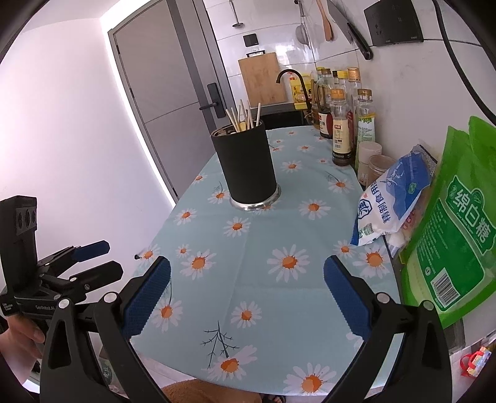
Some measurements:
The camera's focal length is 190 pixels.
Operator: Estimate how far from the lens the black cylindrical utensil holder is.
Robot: 14 in
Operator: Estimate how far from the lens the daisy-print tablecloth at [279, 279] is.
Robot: 10 in
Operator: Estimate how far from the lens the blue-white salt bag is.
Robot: 9 in
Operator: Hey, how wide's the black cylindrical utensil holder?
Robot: 4 in
